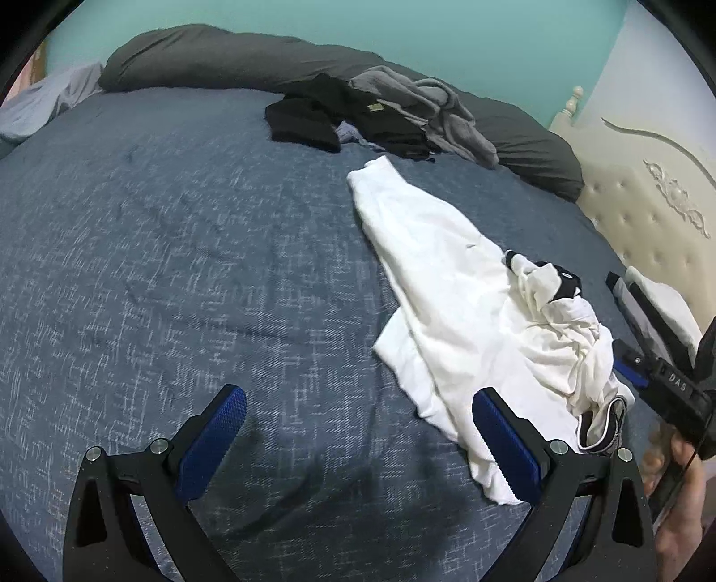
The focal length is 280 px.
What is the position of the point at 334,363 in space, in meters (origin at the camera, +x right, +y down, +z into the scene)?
(-0.017, 0.040, 0.183)

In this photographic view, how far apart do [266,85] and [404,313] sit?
2.346ft

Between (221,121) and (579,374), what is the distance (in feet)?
2.044

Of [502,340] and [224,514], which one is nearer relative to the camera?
[224,514]

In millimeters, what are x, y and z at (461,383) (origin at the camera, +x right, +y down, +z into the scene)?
(70, 54, 176)

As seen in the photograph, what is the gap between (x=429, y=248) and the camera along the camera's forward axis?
27.9 centimetres

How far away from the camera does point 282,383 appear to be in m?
0.163

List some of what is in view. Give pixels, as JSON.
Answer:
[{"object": "headboard", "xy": [649, 233]}]

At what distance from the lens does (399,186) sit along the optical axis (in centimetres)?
34.9

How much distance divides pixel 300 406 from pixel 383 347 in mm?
70

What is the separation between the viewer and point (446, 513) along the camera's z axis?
137 mm

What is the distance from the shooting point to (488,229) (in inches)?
15.64

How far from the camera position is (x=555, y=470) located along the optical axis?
0.164 feet

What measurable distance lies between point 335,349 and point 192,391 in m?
0.101

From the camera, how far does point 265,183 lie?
276mm

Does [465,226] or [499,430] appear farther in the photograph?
[465,226]

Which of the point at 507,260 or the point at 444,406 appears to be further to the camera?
the point at 507,260

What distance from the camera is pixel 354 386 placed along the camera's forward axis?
178 mm
